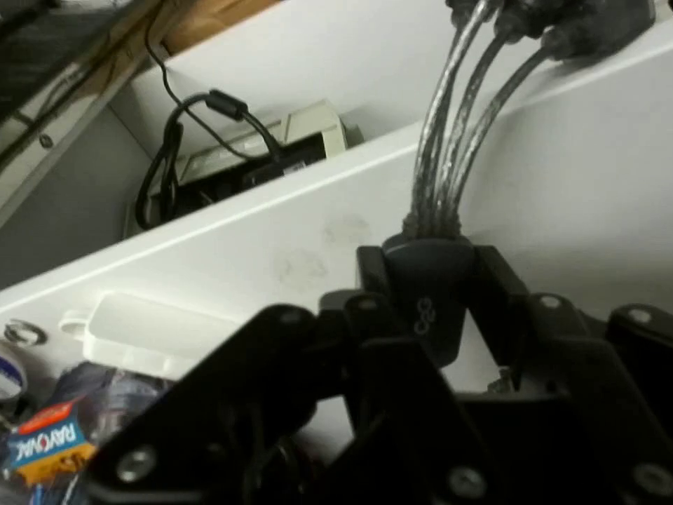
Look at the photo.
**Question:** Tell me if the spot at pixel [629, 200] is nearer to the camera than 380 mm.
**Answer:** yes

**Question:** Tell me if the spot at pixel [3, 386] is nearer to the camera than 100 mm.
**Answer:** no

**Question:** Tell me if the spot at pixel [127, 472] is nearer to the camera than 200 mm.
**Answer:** yes

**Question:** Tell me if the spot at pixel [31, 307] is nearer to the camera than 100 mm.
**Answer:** no

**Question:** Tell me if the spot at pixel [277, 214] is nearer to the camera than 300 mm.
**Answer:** yes

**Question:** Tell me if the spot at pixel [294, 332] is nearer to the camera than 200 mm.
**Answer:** yes

